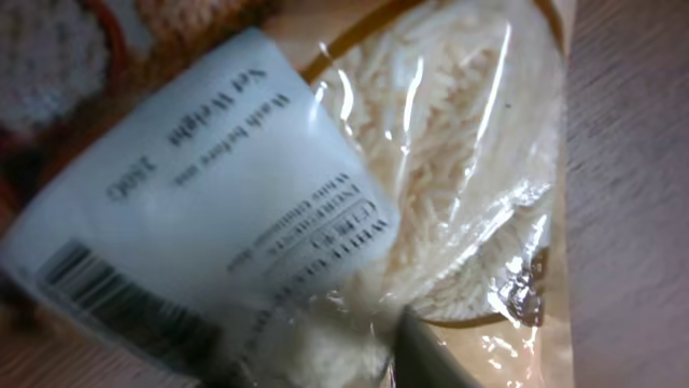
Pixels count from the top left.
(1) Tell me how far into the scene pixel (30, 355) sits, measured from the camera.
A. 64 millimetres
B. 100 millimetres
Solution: B. 100 millimetres
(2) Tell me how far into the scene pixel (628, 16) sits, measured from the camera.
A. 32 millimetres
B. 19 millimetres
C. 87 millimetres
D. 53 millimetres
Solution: C. 87 millimetres
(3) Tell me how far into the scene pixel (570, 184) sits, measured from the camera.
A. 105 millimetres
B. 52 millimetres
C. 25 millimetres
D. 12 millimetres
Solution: A. 105 millimetres
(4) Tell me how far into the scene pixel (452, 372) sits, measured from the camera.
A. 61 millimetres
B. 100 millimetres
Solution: A. 61 millimetres
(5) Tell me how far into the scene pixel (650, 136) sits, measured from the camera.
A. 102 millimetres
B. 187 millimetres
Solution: A. 102 millimetres
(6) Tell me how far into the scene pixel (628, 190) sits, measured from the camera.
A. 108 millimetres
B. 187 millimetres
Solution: A. 108 millimetres
